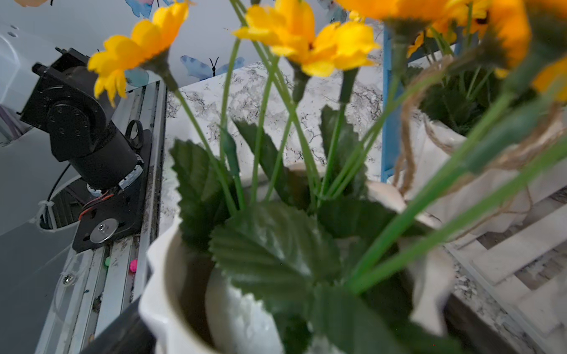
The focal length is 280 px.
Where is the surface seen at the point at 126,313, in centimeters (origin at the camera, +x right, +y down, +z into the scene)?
(-4.6, 3.7, 8.8)

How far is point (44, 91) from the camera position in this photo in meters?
0.268

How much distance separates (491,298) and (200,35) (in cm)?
63.1

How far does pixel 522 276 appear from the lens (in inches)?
8.03

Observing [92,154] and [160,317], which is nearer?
[160,317]

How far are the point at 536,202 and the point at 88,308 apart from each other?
1.341 feet

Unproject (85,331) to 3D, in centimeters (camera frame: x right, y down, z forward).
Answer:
(-17.2, 12.4, 26.1)

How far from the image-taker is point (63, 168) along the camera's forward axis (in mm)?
446

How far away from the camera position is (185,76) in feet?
2.081

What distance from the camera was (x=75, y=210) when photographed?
1.205 ft

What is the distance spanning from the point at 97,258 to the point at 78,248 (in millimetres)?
26

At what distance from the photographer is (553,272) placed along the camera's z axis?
0.202 metres

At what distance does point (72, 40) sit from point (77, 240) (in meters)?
0.412

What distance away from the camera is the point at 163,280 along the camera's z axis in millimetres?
77

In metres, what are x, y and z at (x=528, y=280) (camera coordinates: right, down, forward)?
(0.174, 0.068, 0.202)

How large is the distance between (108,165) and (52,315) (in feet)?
0.490

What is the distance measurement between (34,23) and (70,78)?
1.182 ft

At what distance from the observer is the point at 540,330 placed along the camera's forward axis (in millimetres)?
180

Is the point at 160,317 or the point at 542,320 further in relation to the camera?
the point at 542,320

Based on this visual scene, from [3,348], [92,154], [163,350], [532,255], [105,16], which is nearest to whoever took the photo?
[163,350]

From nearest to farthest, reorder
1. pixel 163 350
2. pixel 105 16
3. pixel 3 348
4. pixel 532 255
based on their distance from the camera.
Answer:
pixel 163 350 → pixel 532 255 → pixel 3 348 → pixel 105 16

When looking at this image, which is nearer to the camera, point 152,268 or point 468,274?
point 152,268

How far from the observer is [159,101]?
548mm
